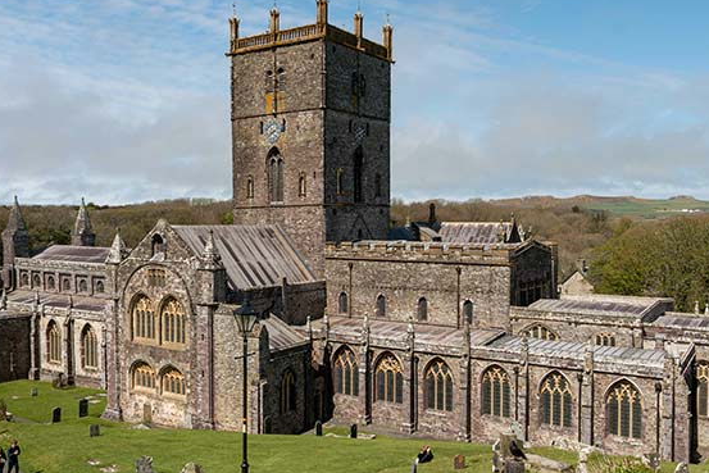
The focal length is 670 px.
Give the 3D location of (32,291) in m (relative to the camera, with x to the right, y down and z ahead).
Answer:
(-28.63, 4.90, 59.24)

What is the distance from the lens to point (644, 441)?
28660 mm

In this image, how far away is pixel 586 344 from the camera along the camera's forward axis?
31416mm

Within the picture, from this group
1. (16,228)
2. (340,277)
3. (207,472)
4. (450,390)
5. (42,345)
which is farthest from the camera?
(16,228)

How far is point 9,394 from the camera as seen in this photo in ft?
151

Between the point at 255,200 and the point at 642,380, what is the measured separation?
1002 inches

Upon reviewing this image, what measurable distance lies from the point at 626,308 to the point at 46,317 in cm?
4188

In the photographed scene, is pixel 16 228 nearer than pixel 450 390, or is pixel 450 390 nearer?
pixel 450 390

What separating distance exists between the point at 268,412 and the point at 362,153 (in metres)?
19.0

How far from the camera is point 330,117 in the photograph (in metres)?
41.5

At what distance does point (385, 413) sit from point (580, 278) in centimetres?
3285

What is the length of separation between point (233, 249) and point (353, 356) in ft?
29.9

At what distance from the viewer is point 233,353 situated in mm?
32670

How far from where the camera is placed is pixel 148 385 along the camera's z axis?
36.8m

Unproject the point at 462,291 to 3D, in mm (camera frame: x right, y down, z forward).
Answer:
(5972, 3063, 37249)

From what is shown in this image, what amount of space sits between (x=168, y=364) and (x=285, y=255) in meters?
9.74

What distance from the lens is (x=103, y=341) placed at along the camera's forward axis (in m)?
47.8

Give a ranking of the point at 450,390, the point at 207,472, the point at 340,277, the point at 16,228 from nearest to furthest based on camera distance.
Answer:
the point at 207,472
the point at 450,390
the point at 340,277
the point at 16,228

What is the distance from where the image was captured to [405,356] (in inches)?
1342

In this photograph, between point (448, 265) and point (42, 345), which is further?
point (42, 345)

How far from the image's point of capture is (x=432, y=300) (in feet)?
125

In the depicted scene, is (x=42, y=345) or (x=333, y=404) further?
(x=42, y=345)

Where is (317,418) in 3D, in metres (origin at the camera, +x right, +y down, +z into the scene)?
(-2.03, 9.95, 36.37)
